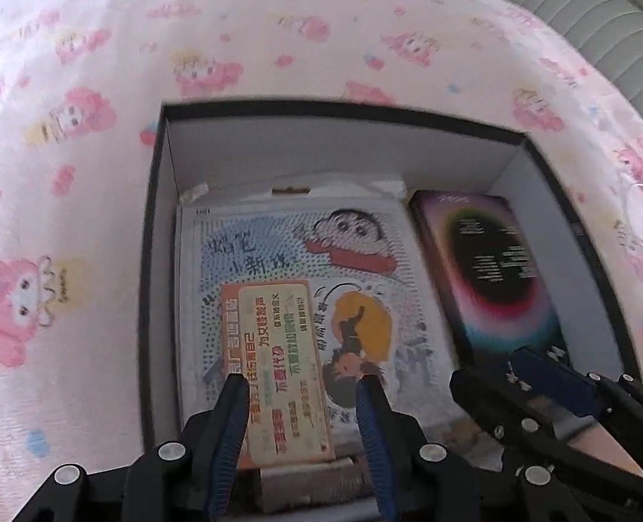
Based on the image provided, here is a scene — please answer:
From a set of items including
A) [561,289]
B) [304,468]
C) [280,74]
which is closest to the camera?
[304,468]

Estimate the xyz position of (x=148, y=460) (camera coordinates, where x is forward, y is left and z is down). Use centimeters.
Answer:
(6.6, 3.9, 4.5)

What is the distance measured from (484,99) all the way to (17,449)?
573 millimetres

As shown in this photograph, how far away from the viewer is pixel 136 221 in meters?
0.245

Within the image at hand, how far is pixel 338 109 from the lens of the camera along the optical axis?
22.8 cm

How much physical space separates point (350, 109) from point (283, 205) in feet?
0.271

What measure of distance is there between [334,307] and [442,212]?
0.428ft

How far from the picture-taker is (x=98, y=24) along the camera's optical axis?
353mm

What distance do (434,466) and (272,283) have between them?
0.166 metres

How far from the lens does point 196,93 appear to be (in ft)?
1.078

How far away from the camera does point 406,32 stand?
45.3cm

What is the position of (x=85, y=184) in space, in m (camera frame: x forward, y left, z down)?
(0.246, 0.193, -0.069)

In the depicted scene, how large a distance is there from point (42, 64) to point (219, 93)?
25.5 cm

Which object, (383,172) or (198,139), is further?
(383,172)

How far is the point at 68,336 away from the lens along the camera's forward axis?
19.1cm

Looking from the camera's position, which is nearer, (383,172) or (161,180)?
(161,180)

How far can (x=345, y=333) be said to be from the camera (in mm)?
209

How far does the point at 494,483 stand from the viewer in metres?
0.063

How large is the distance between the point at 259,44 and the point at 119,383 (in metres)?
0.416

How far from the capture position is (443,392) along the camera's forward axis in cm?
20.4

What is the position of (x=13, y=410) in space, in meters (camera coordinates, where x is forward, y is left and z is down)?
(0.154, 0.202, 0.093)

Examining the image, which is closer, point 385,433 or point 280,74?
point 385,433

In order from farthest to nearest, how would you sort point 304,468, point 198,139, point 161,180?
1. point 198,139
2. point 161,180
3. point 304,468
